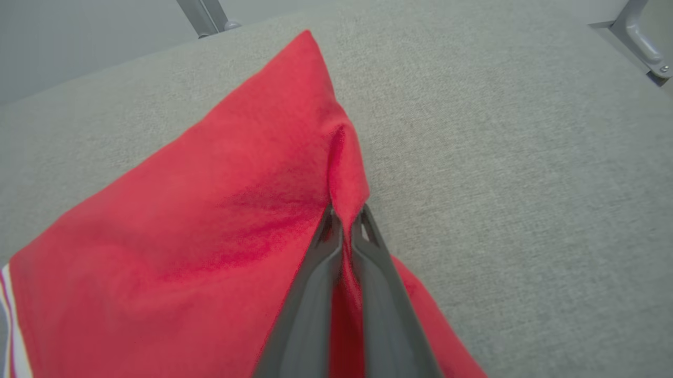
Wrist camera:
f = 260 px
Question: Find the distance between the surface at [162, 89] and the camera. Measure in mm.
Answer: About 235mm from the camera.

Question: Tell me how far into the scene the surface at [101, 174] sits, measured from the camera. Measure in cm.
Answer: The surface at [101, 174] sits about 19.3cm away.

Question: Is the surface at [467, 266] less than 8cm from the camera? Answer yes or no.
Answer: no

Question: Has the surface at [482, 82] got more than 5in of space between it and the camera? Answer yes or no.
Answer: yes

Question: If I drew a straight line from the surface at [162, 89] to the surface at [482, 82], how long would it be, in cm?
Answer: About 27.4cm.

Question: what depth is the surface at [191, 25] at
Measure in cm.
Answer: 51.7cm.

